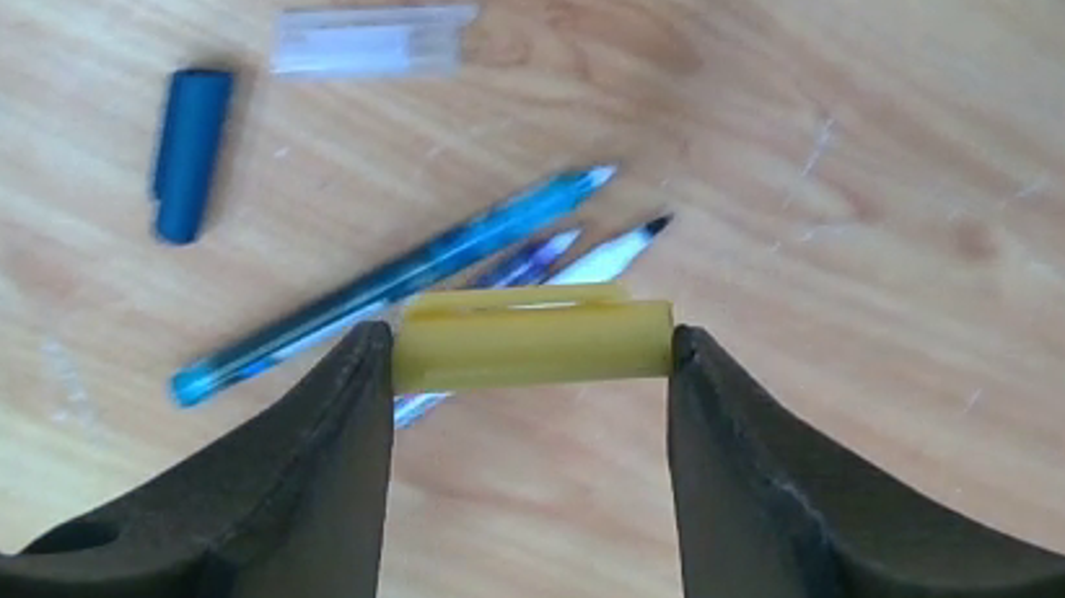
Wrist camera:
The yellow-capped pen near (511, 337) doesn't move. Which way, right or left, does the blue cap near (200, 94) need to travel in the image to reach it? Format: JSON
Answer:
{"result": "right"}
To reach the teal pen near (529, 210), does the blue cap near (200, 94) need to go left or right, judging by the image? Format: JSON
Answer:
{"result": "right"}
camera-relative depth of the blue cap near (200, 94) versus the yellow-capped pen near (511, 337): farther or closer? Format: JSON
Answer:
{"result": "farther"}
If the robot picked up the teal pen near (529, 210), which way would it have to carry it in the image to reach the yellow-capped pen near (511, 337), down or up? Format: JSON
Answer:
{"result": "down"}
